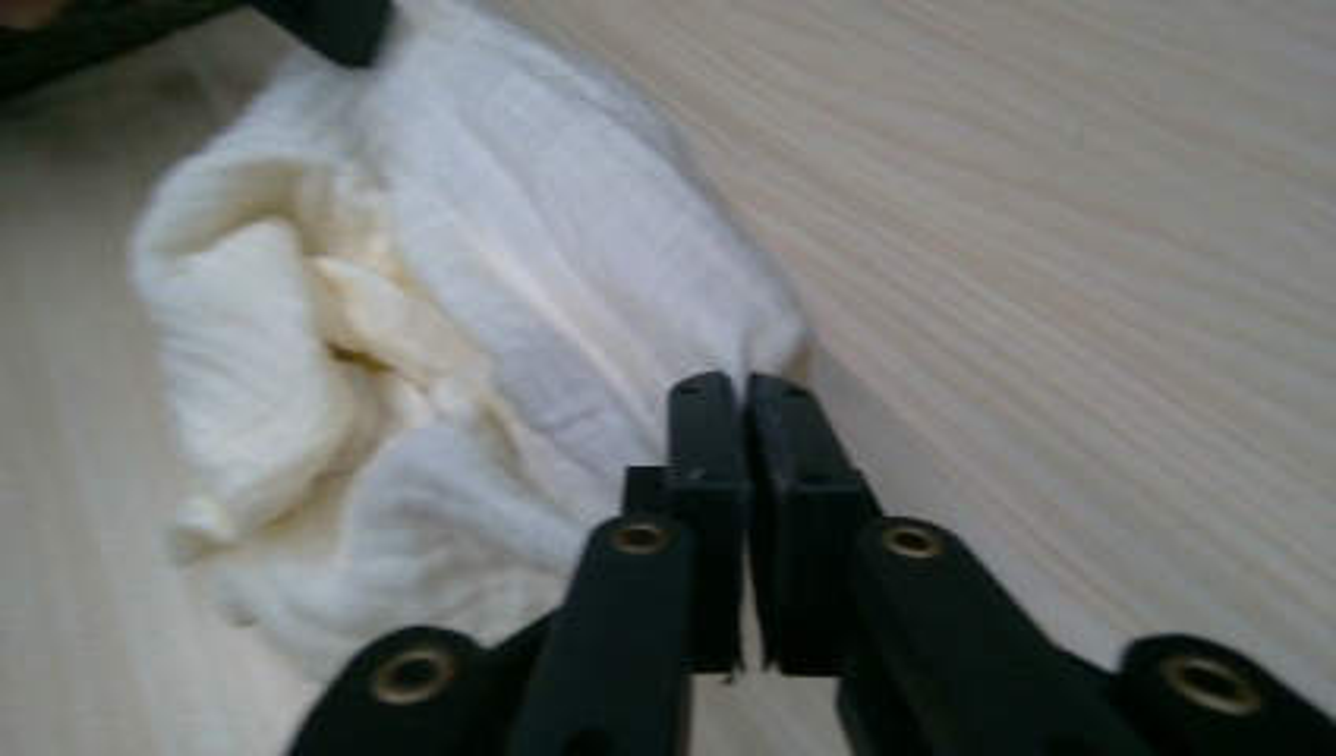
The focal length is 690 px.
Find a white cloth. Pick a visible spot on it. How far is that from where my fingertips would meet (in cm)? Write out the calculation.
Where the fingertips would meet: pixel (721, 417), depth ~ 11.2 cm
White cloth: pixel (442, 266), depth ~ 16.1 cm
Ahead = object depth - fingertip depth = 16.1 - 11.2 = 4.9 cm
Right of the fingertips ~ -6.1 cm
Down from the fingertips ~ -3.3 cm
Distance = sqrt(ahead**2 + right**2 + down**2) = sqrt(4.9**2 + (-6.1)**2 + (-3.3)**2) = 8.5 cm
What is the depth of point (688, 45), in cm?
25.3
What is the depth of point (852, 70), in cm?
23.6
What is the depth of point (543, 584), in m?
0.120
